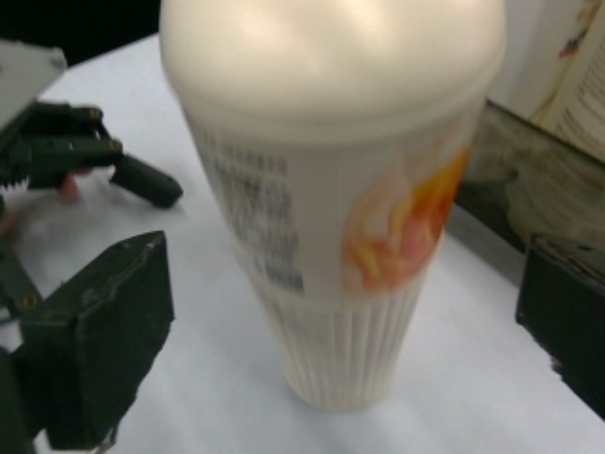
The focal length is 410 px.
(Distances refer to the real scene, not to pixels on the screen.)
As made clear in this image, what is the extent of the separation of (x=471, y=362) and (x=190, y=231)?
0.174 m

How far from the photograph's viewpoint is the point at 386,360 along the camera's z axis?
145 mm

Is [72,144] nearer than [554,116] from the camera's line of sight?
No

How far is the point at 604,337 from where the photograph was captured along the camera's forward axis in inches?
2.73

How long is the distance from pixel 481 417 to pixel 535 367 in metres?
0.036

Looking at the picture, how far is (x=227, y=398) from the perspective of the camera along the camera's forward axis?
0.194 meters

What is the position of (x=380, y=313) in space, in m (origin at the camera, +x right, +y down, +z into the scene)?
(0.021, 0.023, 0.111)

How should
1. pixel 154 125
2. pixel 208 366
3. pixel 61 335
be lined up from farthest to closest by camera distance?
pixel 154 125 → pixel 208 366 → pixel 61 335

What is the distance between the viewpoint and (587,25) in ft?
0.559

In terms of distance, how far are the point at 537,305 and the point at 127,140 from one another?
0.298 metres

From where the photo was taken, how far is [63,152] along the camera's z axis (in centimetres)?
21.6

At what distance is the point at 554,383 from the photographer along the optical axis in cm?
18.4

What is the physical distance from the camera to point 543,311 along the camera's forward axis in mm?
84

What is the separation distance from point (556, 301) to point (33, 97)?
0.188m

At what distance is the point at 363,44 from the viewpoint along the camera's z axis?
64 mm

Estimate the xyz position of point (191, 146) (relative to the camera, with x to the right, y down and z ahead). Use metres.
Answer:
(-0.081, -0.059, 0.301)

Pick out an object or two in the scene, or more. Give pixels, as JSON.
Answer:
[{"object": "cream bottle", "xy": [333, 190]}]

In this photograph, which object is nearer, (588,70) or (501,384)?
(588,70)
